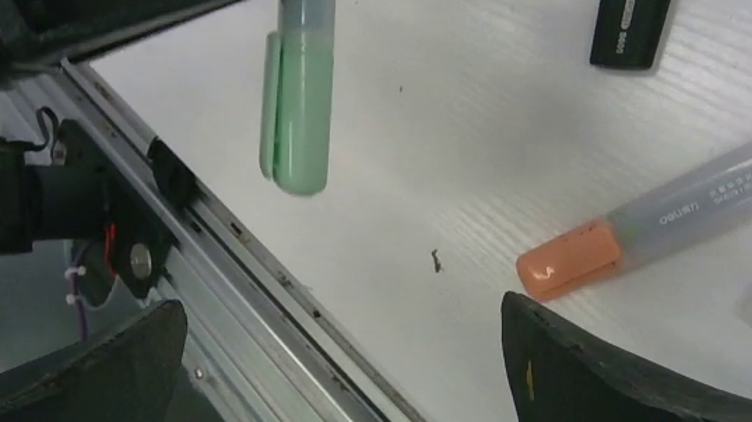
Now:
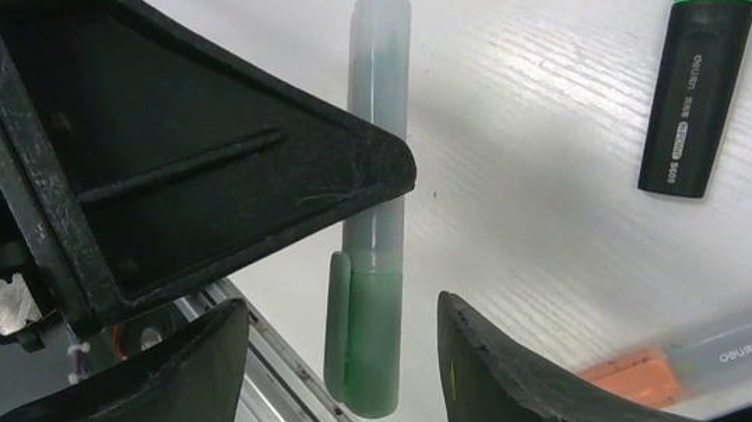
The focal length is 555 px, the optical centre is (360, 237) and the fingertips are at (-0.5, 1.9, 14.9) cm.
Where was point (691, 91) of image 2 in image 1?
out of view
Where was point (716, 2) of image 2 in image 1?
out of view
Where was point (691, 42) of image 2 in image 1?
out of view
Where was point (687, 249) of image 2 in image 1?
[633, 120]
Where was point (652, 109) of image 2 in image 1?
out of view
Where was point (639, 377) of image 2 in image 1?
[586, 246]
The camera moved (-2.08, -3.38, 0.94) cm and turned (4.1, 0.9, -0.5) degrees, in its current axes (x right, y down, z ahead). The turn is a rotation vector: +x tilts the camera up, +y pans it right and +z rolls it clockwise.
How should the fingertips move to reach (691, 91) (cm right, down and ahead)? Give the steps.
Same point in image 1: out of view, so can't triangulate
Depth ≈ 20.0 cm
Right of the camera ≈ 12.1 cm
Down from the camera ≈ -5.3 cm
From the fingertips = (right, down, depth) − fingertips = (12.1, -5.3, 20.0) − (-0.5, 1.9, 14.9) = (12.6, -7.2, 5.1) cm
Would closing now pinch that exact spot? no
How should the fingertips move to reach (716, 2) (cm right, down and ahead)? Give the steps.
Same point in image 1: out of view, so can't triangulate
Depth ≈ 19.4 cm
Right of the camera ≈ 12.7 cm
Down from the camera ≈ -8.4 cm
From the fingertips = (right, down, depth) − fingertips = (12.7, -8.4, 19.4) − (-0.5, 1.9, 14.9) = (13.2, -10.3, 4.5) cm
Would closing now pinch that exact spot? no
